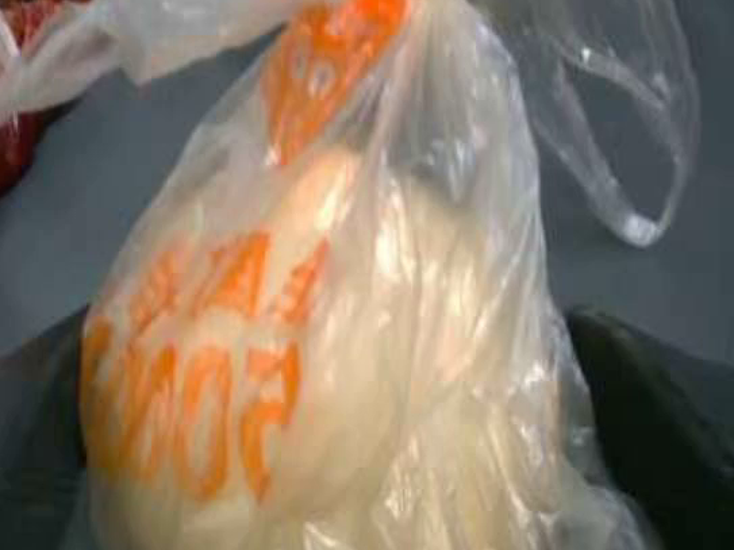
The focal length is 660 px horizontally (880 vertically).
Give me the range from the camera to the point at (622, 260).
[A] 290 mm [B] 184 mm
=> [B] 184 mm
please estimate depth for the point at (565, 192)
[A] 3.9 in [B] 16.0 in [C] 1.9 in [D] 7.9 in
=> [D] 7.9 in
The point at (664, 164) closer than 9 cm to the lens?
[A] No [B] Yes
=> [A] No
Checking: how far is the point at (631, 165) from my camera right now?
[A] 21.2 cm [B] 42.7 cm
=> [A] 21.2 cm
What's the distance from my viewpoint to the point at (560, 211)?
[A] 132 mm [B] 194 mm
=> [B] 194 mm
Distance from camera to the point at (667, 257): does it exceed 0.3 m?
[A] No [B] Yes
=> [A] No
